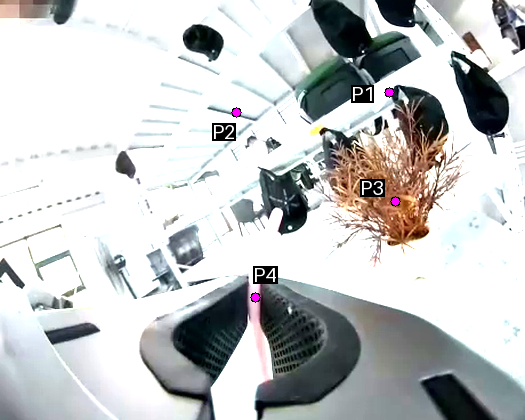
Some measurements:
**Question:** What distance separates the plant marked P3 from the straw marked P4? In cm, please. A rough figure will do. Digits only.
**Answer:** 19

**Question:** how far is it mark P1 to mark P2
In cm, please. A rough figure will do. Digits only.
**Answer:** 83

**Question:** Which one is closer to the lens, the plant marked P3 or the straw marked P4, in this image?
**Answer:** straw

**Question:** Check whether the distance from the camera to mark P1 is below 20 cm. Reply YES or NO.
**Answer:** NO

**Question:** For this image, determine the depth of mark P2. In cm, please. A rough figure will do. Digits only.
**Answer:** 96

